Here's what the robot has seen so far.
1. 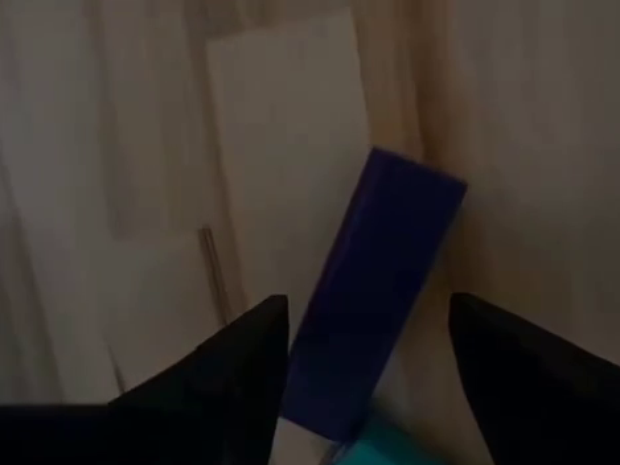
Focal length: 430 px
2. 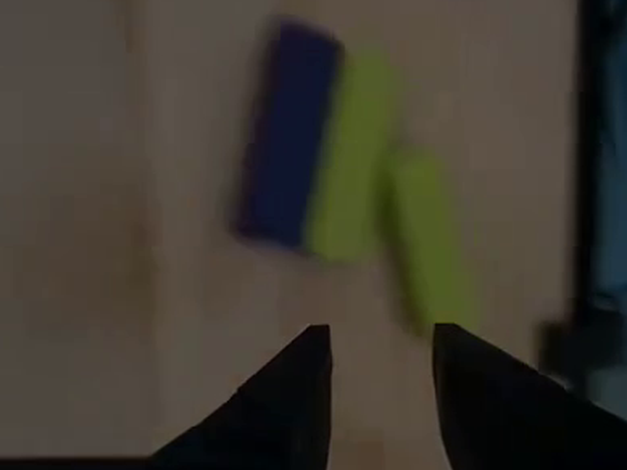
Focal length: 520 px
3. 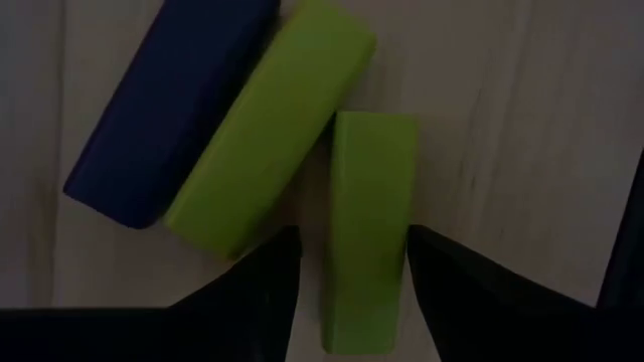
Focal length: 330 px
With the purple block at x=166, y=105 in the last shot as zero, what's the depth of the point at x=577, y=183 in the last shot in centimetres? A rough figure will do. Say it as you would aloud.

Four centimetres.

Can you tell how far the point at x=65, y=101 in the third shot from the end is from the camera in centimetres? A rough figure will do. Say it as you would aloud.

Fourteen centimetres.

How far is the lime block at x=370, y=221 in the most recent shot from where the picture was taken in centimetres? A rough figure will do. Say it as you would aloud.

Nine centimetres.

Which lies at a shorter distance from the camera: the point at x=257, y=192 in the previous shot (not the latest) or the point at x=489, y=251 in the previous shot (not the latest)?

The point at x=257, y=192 in the previous shot (not the latest).

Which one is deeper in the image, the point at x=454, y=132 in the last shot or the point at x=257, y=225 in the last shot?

The point at x=454, y=132 in the last shot.

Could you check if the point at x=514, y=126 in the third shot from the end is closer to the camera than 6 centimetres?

No.

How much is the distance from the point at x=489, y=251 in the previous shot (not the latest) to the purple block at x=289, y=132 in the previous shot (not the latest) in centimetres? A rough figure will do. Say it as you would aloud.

Eleven centimetres.

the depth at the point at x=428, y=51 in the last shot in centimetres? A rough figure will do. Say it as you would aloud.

Eleven centimetres.

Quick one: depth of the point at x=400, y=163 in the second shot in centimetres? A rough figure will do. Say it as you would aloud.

Twenty-one centimetres.

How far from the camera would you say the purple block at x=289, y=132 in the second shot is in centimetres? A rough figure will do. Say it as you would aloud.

Nineteen centimetres.

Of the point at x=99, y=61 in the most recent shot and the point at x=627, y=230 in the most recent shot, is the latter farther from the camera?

Yes.

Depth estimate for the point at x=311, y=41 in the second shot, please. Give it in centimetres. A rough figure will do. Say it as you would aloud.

Nineteen centimetres.

